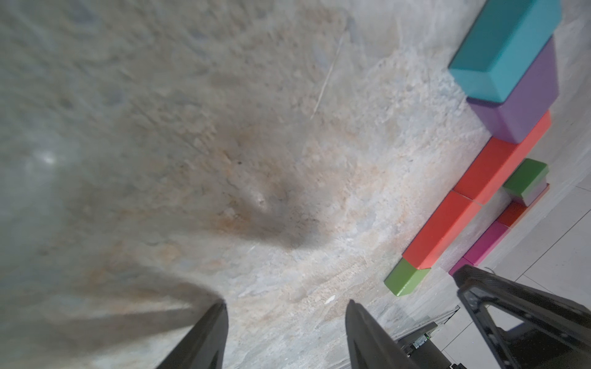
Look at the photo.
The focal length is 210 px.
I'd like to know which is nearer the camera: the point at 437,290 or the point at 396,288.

The point at 396,288

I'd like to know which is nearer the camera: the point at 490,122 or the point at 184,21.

The point at 184,21

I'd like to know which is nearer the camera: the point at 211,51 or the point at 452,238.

The point at 211,51

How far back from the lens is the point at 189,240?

2.6 inches

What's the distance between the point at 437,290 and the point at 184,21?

16.6 inches

